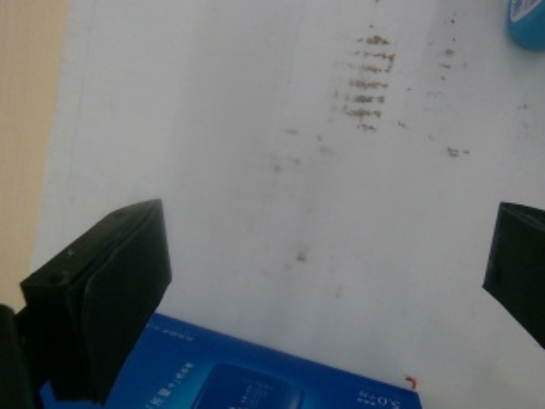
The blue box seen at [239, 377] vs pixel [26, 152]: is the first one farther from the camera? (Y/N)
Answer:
N
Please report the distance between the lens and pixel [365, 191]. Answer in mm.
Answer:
290 millimeters
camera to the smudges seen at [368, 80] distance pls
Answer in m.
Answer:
0.284 meters
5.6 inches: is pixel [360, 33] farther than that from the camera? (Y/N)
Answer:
Y
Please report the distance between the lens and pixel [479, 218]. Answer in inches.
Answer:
10.9 inches
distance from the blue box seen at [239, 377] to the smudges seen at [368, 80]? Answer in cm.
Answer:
24.1 centimeters
